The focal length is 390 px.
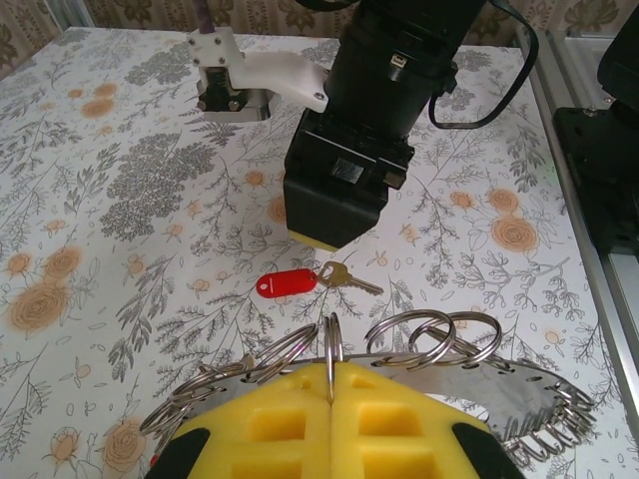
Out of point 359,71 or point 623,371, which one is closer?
point 359,71

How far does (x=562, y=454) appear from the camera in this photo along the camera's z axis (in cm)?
23.3

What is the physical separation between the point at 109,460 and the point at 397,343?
0.20 meters

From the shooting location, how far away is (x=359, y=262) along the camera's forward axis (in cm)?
32.5

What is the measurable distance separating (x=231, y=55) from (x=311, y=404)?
0.19 m

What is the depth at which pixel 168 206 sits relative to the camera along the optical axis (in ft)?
1.22

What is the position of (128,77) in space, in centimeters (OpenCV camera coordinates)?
(-26.6, -22.2, 52.6)

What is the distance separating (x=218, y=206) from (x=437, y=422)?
33.5 centimetres

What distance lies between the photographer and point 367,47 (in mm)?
184

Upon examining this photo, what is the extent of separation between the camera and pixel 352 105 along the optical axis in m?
0.20

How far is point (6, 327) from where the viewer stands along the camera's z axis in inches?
11.71

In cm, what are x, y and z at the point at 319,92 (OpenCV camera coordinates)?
(-0.2, -8.0, 21.0)

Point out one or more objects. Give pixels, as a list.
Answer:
- keyring [499, 384]

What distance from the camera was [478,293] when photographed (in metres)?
0.30

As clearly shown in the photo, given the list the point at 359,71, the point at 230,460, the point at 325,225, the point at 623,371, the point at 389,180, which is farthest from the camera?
the point at 623,371

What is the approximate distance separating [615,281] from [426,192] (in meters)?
0.17

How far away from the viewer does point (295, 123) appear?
44.9cm

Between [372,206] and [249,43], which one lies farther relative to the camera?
[249,43]
